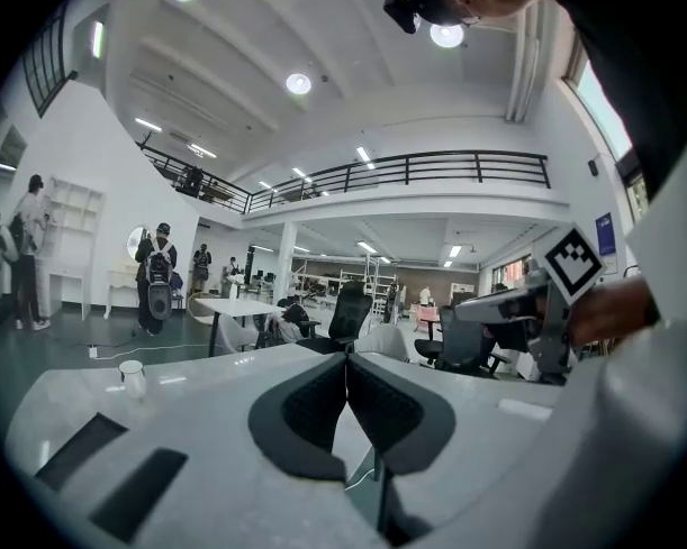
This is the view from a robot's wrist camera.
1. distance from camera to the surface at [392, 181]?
Approximately 301.2 centimeters.
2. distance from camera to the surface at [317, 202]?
Approximately 346.3 centimeters.
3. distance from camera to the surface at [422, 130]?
Approximately 297.3 centimeters.
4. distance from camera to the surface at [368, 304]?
Approximately 172.9 centimeters.
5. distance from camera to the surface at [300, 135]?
Approximately 457.5 centimeters.
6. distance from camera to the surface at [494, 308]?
Approximately 16.2 centimeters.
